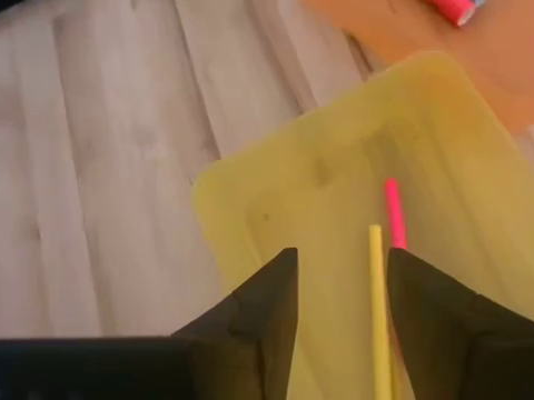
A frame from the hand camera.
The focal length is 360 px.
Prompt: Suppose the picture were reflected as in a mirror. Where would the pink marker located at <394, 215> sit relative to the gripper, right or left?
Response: Left

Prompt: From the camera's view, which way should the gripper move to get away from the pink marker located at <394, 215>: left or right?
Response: Left

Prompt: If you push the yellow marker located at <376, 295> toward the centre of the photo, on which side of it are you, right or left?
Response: Right

